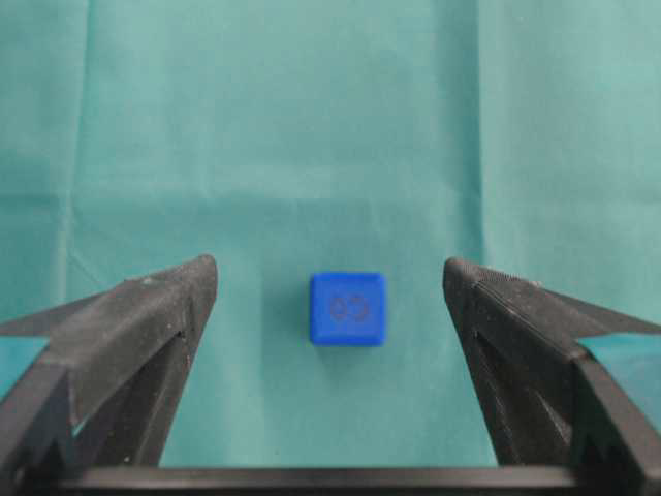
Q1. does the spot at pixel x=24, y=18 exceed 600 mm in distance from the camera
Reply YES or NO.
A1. NO.

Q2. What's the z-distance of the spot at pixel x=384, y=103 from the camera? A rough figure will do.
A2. Looks like 392 mm.

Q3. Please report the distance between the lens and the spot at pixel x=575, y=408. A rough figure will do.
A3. Roughly 98 mm.

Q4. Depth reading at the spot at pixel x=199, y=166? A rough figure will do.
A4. 389 mm, roughly.

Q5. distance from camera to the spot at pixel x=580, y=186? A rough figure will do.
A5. It's about 384 mm away.

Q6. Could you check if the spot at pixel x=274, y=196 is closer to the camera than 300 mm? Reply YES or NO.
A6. NO.

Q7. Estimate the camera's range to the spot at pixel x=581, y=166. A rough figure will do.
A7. Its depth is about 386 mm.

